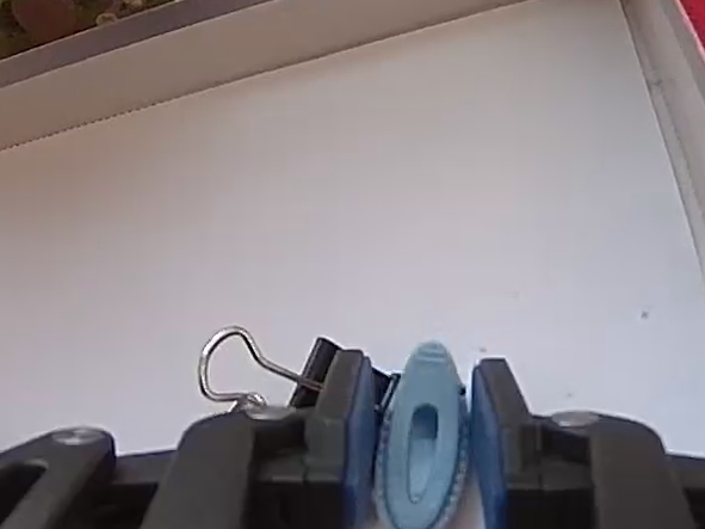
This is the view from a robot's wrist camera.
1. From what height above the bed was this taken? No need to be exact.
16 cm
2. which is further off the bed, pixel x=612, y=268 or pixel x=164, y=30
pixel x=164, y=30
